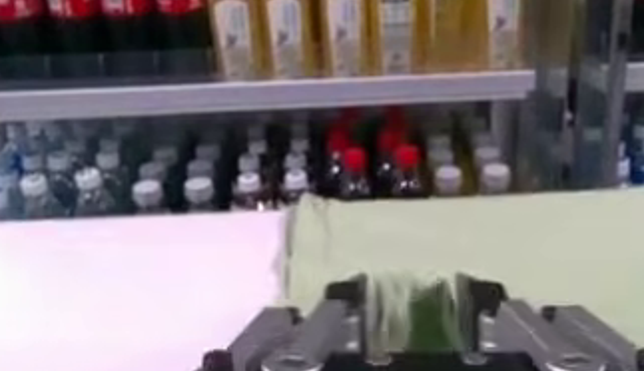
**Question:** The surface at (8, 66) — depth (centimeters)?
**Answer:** 90.7

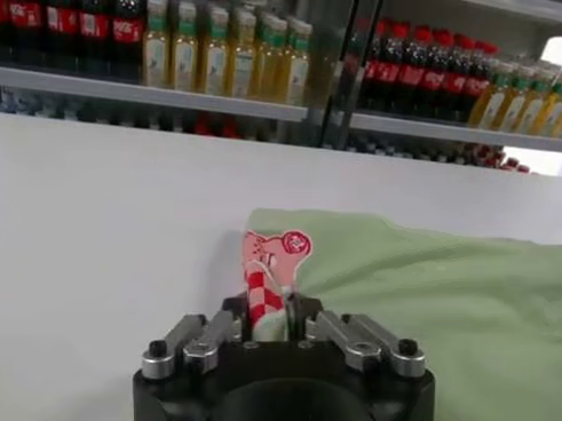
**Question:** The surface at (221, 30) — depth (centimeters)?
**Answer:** 91.4

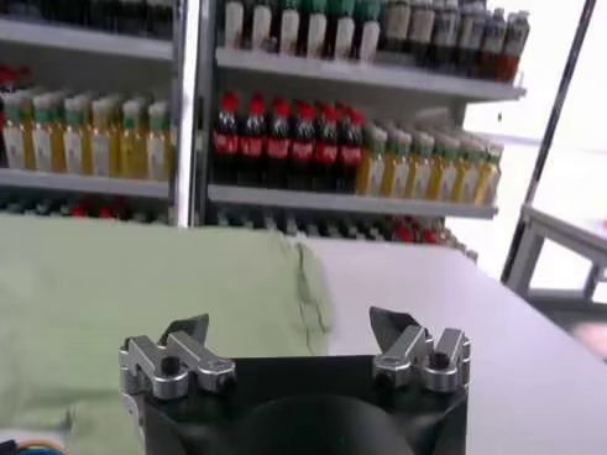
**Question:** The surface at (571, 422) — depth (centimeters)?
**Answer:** 42.1

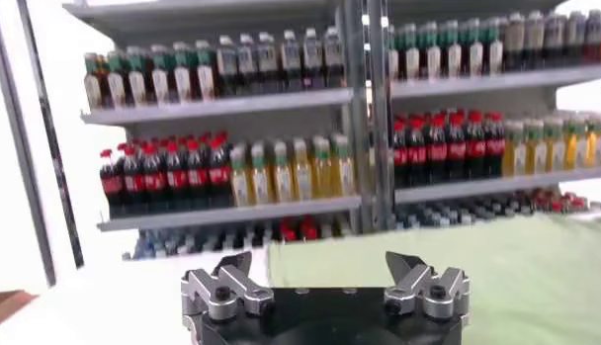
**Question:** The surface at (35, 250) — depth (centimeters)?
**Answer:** 180.9

